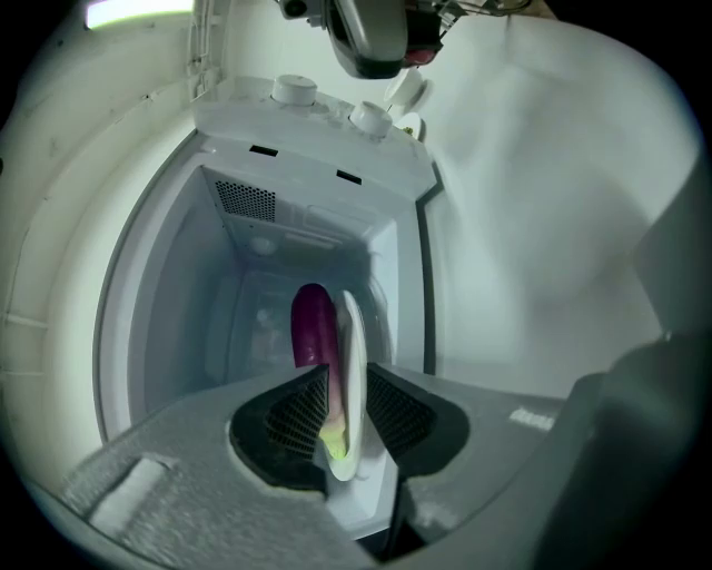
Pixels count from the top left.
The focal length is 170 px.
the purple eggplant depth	5.8 inches
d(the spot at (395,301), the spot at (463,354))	2.8 inches
